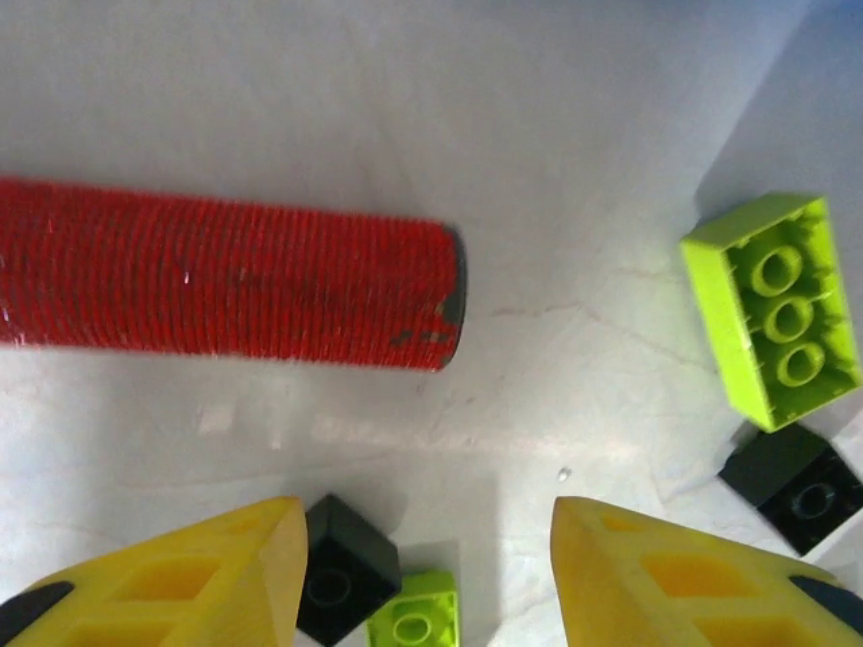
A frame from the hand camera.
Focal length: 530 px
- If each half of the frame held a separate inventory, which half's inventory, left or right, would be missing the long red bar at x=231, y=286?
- right
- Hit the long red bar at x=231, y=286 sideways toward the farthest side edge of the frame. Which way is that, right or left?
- right
